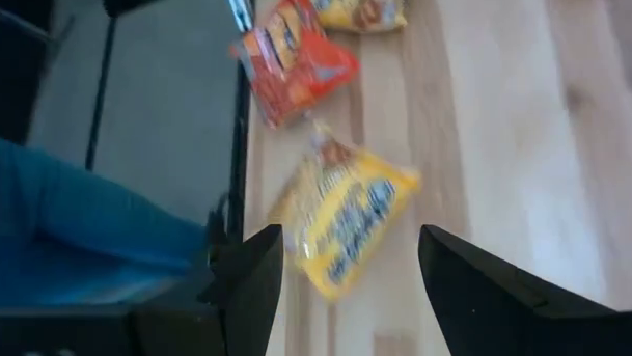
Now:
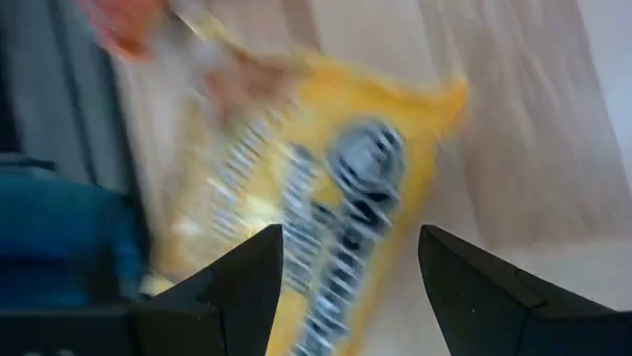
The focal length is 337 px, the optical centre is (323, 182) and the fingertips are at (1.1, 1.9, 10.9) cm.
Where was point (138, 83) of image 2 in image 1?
[260, 137]
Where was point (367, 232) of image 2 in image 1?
[376, 221]
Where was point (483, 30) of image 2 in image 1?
[428, 158]
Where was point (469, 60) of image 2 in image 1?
[422, 169]
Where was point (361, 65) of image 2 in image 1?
[382, 159]
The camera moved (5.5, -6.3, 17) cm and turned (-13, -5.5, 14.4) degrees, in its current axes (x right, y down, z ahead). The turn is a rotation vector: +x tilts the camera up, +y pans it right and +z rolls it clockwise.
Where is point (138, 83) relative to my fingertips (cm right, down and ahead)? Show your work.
In image 1: (260, 137)
Lens distortion: small
With the camera's turn undone = (260, 137) rotated by (13, 5.5, -14.4) degrees = (271, 72)
Disparity in x = 271 - 138 = 133 px
Pixels from centre = 271 - 323 = -52 px
Depth = (focal length * move right - pixels from centre * move ahead) / disparity = (337 * 5.5 - (-52) * 17) / 133 = (1853.5 - (-884)) / 133 = 2737.5 / 133 = 20.6 cm
Right of the camera ~ -11.5 cm
Down from the camera ~ -6.1 cm
From the fingertips = (right, down, depth) - fingertips = (-11.5, -6.1, 20.6) - (1.1, 1.9, 10.9) = (-12.6, -8.0, 9.7) cm
Would closing now pinch that exact spot? no
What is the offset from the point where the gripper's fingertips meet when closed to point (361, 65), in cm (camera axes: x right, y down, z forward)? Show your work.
In image 1: (382, 159)
Lens distortion: small
With the camera's turn undone = (382, 159) rotated by (13, 5.5, -14.4) degrees = (401, 59)
Disparity in x = 401 - 361 = 40 px
Pixels from centre = 401 - 323 = 78 px
Depth = (focal length * move right - pixels from centre * move ahead) / disparity = (337 * 5.5 - 78 * 17) / 40 = (1853.5 - 1326) / 40 = 527.5 / 40 = 13.2 cm
Right of the camera = (x - centre x) * depth / focal length = (361 - 323) * 13.2 / 337 = 1.5 cm
Down from the camera = (y - centre y) * depth / focal length = (65 - 182) * 13.2 / 337 = -4.6 cm
From the fingertips = (right, down, depth) - fingertips = (1.5, -4.6, 13.2) - (1.1, 1.9, 10.9) = (0.4, -6.5, 2.3) cm
Would closing now pinch that exact spot? no
